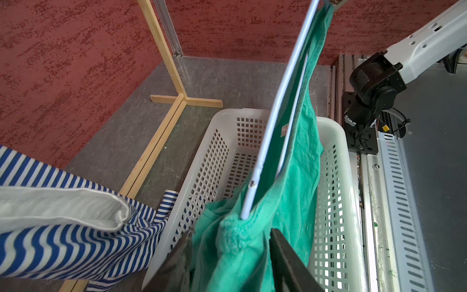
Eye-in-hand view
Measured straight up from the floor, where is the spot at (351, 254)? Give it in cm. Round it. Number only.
10

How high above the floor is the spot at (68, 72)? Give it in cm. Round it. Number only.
16

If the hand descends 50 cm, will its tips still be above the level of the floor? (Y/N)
N.

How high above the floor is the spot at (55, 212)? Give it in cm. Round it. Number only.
26

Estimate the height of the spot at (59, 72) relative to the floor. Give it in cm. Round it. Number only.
17

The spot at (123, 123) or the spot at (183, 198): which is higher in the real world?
spot at (183, 198)

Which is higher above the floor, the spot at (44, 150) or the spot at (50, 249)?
spot at (50, 249)

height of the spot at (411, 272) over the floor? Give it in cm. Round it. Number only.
0

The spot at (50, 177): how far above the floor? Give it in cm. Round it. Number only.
17

